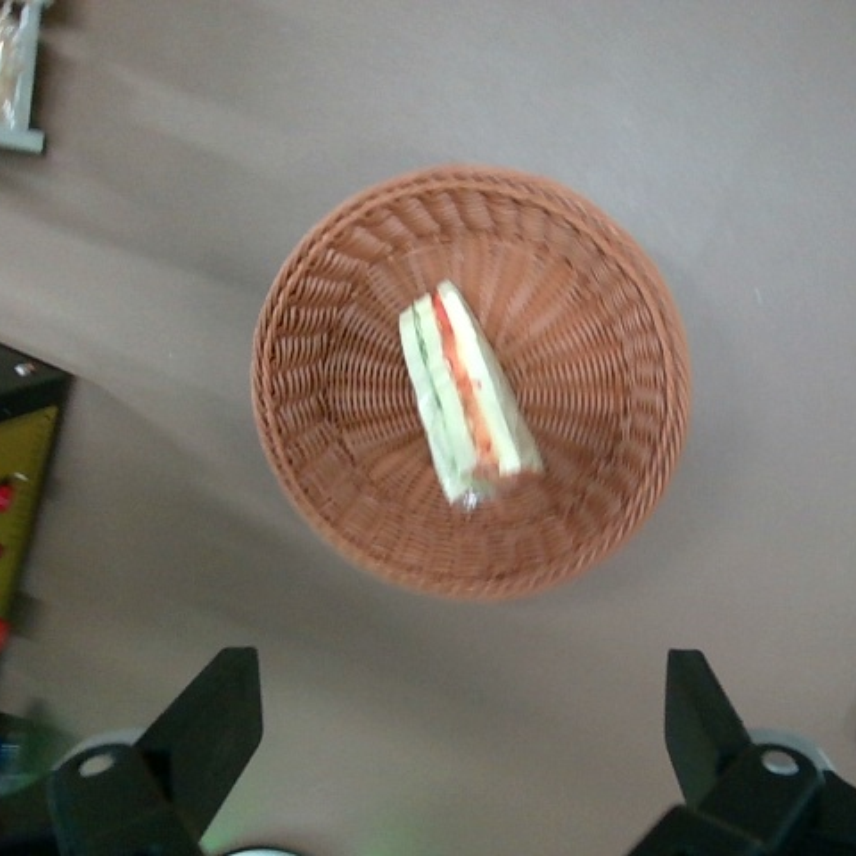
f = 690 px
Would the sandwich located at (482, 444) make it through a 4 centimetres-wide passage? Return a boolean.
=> false
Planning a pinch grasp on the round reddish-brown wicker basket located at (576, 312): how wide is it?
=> Probably around 29.0 centimetres.
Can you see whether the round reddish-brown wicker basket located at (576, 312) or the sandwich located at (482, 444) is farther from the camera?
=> The farther one is the round reddish-brown wicker basket.
